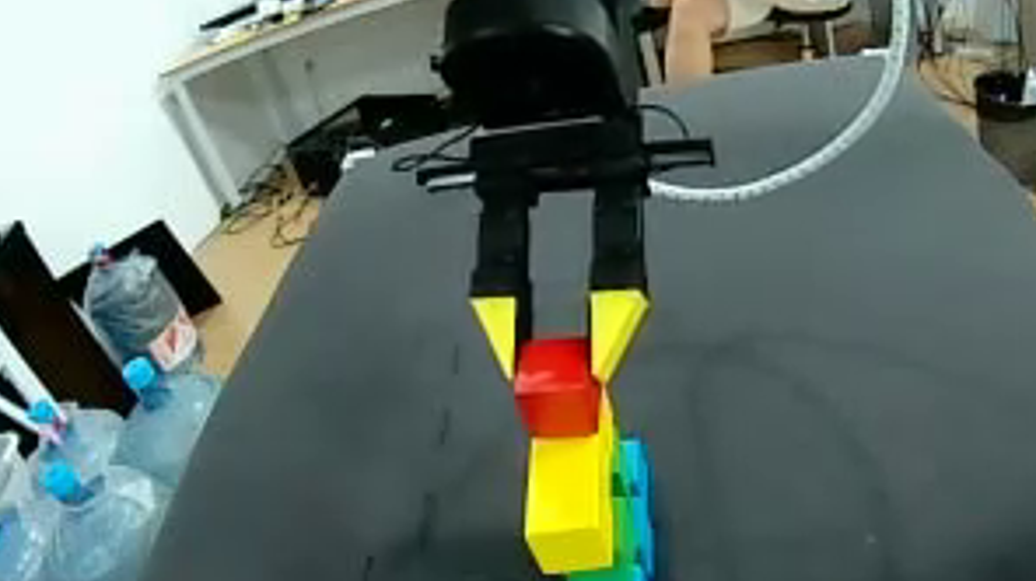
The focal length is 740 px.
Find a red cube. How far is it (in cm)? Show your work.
Position in the image: (561, 397)
Opposite edges: (558, 337), (558, 435)
Apparent size = 435 − 337 = 98 px
Physical size ≈ 4.1 cm
Depth = focal length × physical size ÷ apparent size = 740 × 4.1 ÷ 98 = 31.0 cm
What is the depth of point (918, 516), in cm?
33.2
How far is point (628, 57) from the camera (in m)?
0.30
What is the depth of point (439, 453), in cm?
46.9
